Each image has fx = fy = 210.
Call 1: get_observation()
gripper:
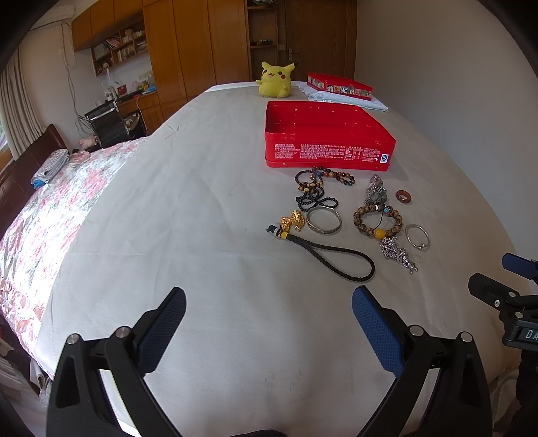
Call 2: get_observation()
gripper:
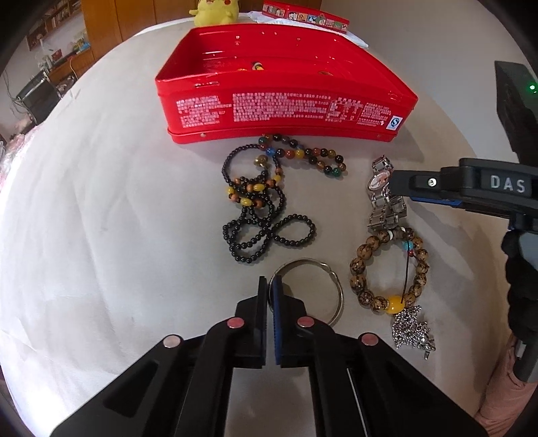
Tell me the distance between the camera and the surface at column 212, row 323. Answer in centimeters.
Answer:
Close to 11.3 cm.
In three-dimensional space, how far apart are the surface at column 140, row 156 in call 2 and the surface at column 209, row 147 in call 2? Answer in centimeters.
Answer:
roughly 6.9 cm
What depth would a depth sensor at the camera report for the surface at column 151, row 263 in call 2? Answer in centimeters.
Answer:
It's roughly 12.3 cm from the lens.
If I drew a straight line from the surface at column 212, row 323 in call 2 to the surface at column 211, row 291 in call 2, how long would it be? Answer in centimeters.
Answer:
Looks like 2.0 cm.
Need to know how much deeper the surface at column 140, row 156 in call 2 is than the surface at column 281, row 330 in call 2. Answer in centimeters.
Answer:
About 8.1 cm further away.
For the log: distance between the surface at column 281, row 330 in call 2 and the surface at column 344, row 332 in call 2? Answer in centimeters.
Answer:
My estimate is 6.7 cm.
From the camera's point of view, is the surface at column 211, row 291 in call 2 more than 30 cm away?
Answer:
No
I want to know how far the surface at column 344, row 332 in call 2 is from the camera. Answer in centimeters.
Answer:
11.8 cm, roughly.
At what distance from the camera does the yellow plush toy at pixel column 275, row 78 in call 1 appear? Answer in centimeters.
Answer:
Maybe 63.1 cm.
